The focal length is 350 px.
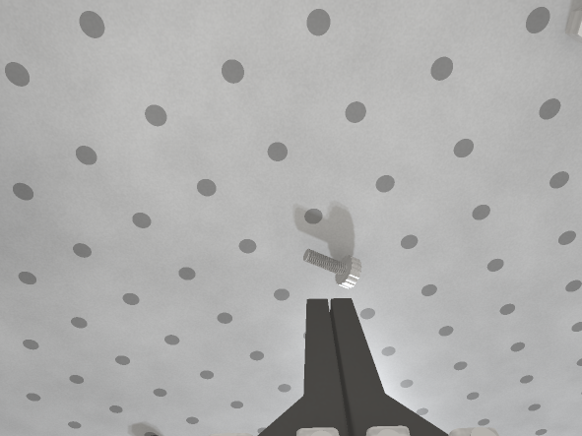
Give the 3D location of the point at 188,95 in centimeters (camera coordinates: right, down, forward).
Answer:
(-3.1, -3.7, 10.5)

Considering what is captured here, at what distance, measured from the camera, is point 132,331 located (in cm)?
15.3

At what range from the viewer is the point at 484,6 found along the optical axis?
9.5 centimetres

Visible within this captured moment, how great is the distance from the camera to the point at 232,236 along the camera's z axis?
130mm

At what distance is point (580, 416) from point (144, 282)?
245mm

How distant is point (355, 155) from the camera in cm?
11.6

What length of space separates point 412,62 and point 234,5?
5.3 cm

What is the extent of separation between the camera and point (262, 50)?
0.099 metres

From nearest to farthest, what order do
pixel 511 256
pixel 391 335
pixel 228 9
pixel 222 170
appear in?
pixel 228 9
pixel 222 170
pixel 511 256
pixel 391 335

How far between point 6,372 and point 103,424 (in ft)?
0.182

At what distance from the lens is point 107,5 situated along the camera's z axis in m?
0.092

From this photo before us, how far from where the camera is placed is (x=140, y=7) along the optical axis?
0.305 feet

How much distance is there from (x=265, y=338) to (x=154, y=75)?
0.377 ft

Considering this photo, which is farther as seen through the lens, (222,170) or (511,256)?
(511,256)

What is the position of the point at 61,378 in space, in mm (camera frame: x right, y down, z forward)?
(-109, 76, 167)

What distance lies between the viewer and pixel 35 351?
158 mm

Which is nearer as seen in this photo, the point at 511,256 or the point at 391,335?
the point at 511,256

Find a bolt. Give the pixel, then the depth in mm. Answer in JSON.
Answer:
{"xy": [343, 269], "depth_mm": 130}
